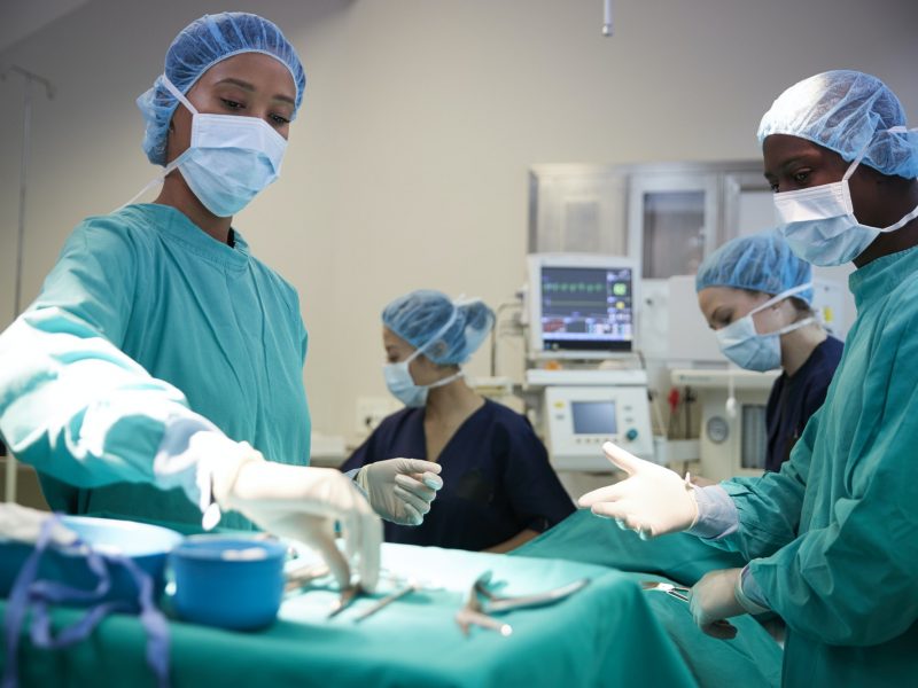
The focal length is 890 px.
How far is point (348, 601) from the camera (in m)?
0.84
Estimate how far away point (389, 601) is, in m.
0.86
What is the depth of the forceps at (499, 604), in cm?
81.3
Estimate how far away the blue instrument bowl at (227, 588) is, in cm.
71.9
